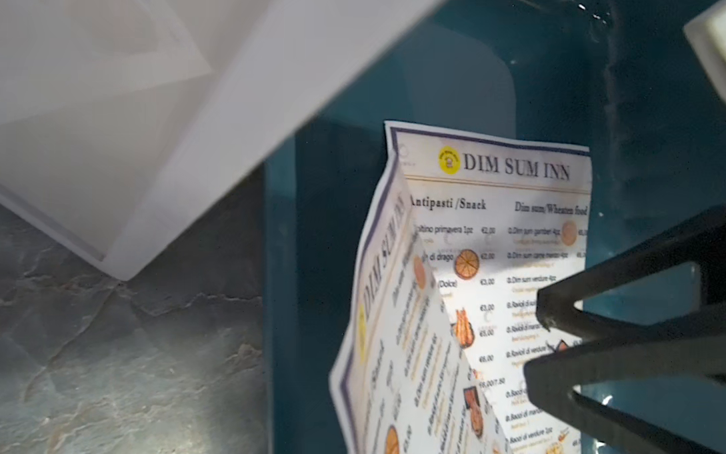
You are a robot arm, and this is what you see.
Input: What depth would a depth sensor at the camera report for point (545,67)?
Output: roughly 10.2 in
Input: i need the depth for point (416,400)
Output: roughly 5.6 in
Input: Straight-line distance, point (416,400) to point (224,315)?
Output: roughly 3.3 in
